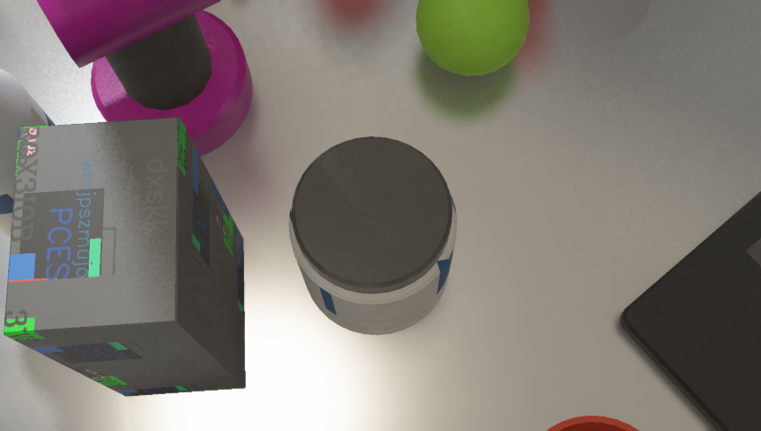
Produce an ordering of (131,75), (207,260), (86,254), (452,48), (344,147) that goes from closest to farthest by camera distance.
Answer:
(86,254) → (207,260) → (344,147) → (131,75) → (452,48)

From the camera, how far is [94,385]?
51.6 centimetres

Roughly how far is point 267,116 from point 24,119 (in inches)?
7.13

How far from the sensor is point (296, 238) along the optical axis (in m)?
0.441

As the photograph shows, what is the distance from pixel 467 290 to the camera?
0.530 meters

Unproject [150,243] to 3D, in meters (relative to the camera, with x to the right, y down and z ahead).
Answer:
(-0.093, 0.011, 0.365)

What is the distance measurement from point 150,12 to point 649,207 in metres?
0.309

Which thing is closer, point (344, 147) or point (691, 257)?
point (344, 147)

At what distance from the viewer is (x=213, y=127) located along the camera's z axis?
535 millimetres

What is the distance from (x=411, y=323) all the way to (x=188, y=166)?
17.4 centimetres

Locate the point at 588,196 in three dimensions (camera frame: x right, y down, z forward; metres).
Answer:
(0.126, -0.012, 0.549)

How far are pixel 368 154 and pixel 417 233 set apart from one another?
48 millimetres

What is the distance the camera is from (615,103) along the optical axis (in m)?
0.569

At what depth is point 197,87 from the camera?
53.0 centimetres

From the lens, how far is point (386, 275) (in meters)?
0.432

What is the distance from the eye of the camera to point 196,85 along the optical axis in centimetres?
52.8

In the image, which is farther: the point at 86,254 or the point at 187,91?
the point at 187,91
